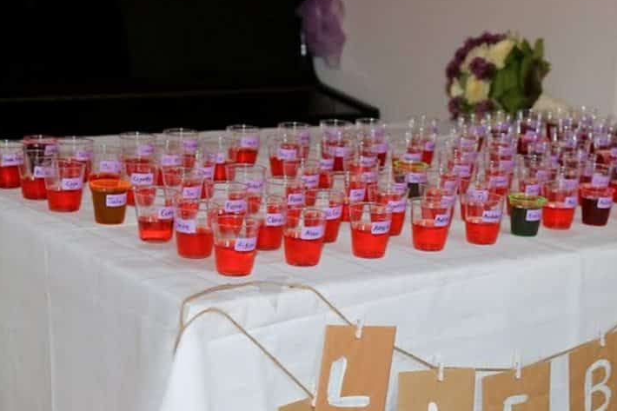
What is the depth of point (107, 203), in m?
1.741
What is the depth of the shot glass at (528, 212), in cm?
187.6
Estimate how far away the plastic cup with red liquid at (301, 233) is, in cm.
158.7
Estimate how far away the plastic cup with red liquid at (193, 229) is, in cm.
158.5
